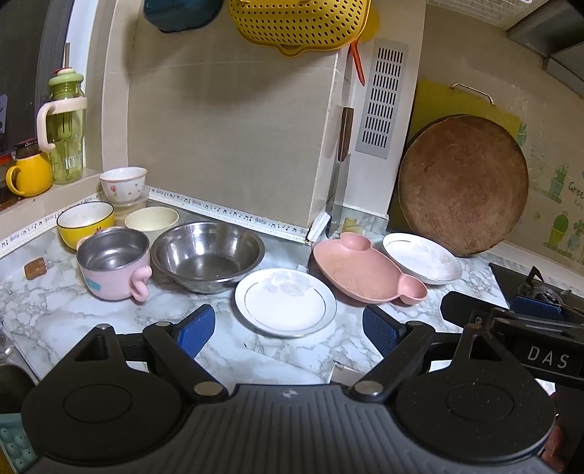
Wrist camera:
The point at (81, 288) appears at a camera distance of 35.8 centimetres.
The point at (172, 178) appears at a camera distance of 55.4 centimetres.
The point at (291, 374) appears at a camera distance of 30.6 centimetres.
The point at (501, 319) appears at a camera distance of 9.7 centimetres.
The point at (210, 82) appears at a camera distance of 42.9 centimetres.
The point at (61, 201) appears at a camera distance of 42.6 centimetres.
